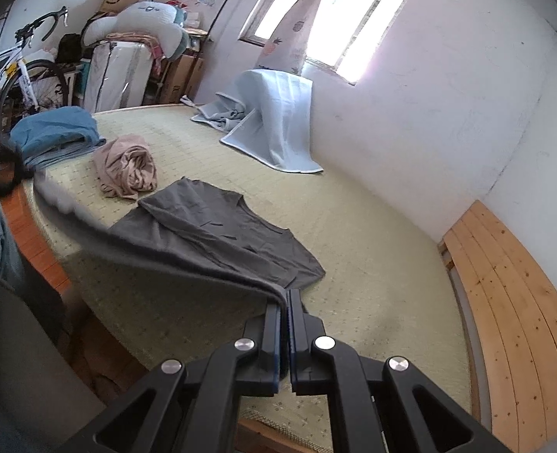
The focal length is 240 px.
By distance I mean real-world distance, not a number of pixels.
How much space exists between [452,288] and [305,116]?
1.292 metres

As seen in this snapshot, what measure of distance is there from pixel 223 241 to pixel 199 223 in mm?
93

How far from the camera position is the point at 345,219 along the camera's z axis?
0.986 metres

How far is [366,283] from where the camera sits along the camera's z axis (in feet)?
2.330

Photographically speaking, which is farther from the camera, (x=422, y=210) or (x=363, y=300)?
(x=422, y=210)

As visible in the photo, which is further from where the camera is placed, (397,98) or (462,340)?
(397,98)

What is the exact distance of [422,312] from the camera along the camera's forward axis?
722 mm

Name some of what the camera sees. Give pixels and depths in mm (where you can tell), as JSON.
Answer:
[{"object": "bed", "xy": [364, 261], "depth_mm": 806}, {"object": "bright window", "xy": [349, 16]}, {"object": "draped pale blue blanket", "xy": [283, 121], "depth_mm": 1149}, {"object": "crumpled beige cloth", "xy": [126, 168], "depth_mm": 535}, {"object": "wooden slats", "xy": [520, 315]}]

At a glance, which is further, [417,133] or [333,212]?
[417,133]

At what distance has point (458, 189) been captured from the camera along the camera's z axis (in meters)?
1.220

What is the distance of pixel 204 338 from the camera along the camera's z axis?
36.9 centimetres

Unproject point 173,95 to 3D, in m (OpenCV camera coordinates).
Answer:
(-0.771, -0.966, 1.428)

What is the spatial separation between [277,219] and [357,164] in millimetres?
943

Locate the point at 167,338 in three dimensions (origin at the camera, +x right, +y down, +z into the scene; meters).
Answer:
(-0.189, 0.187, 0.338)

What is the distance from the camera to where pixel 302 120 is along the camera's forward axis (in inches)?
50.09

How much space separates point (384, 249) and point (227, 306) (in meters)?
0.750

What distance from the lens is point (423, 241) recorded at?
1.279 metres

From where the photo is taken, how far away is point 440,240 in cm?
139.9
